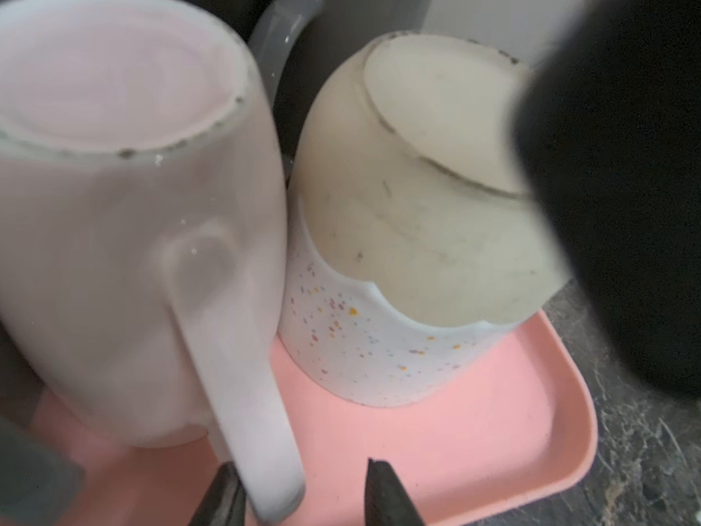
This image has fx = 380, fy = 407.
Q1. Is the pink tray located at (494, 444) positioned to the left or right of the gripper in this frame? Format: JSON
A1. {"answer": "right"}

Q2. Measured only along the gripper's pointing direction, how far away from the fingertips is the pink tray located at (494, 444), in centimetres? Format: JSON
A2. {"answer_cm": 4.2}

